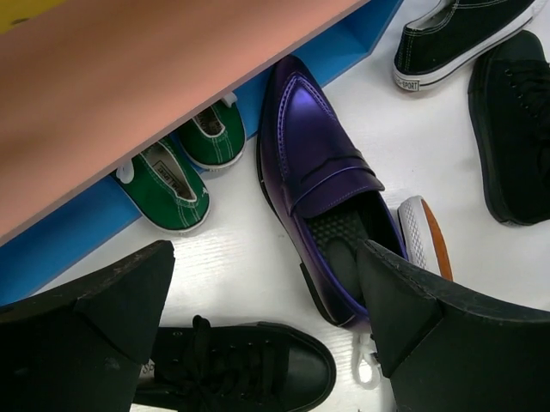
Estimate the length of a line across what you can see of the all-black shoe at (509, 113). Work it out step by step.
Real size ≈ 22.5 cm
Endpoints: (509, 40), (509, 222)
Size in the image = 222 - 40 = 182 px
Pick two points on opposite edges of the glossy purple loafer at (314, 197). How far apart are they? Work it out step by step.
Real size ≈ 10.5 cm
Endpoints: (277, 215), (372, 171)
Size in the image = √((372 - 277)² + (215 - 171)²) = 105 px
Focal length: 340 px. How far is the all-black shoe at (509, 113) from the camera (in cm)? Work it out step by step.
Distance = focal length · real size / size in the image = 340 · 22.5 / 182 = 42.0 cm
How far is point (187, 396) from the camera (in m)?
0.282
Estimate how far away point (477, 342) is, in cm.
6.2
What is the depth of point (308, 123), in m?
0.334
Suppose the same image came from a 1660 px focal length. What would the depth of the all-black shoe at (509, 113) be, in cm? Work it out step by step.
Distance = focal length · real size / size in the image = 1660 · 22.5 / 182 = 205.2 cm
